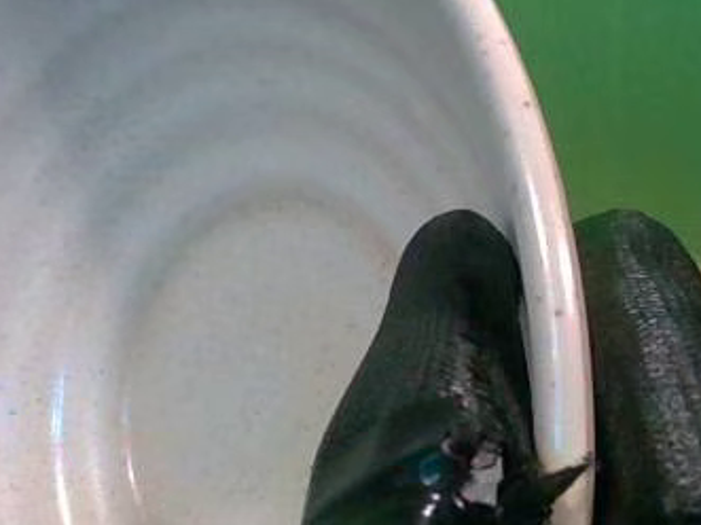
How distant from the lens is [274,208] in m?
0.142

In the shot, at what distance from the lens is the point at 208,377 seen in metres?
0.149

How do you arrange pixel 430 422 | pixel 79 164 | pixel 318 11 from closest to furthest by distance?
pixel 430 422 → pixel 318 11 → pixel 79 164

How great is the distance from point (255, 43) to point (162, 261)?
44mm

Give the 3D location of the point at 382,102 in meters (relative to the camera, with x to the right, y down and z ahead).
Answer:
(0.005, -0.023, 0.121)

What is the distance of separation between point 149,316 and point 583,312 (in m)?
0.106

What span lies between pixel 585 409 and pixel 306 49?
81 millimetres

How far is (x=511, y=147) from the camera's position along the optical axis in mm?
69

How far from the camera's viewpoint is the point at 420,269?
0.079 meters

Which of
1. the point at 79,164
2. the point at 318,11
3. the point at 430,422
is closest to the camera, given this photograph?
the point at 430,422

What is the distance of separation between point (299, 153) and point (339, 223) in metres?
0.013

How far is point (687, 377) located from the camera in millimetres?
63

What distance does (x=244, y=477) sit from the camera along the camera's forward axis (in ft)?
0.472

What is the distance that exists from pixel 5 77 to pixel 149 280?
0.139ft

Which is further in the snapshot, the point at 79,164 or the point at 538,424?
the point at 79,164

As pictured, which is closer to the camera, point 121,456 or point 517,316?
point 517,316

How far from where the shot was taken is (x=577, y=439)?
6.3 cm

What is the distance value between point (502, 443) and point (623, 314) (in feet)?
0.051

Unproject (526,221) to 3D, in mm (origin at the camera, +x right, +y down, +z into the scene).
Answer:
(14, -3, 67)

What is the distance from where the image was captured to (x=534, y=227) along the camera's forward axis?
66mm

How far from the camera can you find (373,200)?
0.128 meters

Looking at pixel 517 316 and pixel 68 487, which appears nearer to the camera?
pixel 517 316

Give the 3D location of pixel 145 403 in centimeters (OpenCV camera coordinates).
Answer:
(-3.5, 2.4, 15.7)
